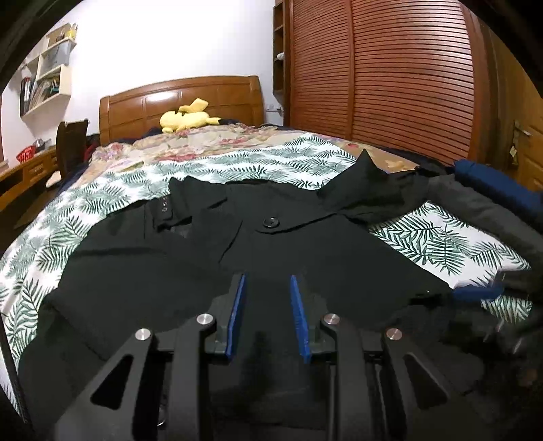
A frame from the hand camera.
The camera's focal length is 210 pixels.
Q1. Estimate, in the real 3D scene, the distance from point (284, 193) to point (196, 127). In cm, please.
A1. 129.9 cm

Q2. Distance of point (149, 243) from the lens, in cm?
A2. 25.7 cm

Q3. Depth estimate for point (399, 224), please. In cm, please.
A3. 32.4 cm

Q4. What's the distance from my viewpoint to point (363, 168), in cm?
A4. 32.3 cm

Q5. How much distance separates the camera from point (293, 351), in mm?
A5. 137 mm

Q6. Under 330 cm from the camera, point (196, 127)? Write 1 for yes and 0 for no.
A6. 1

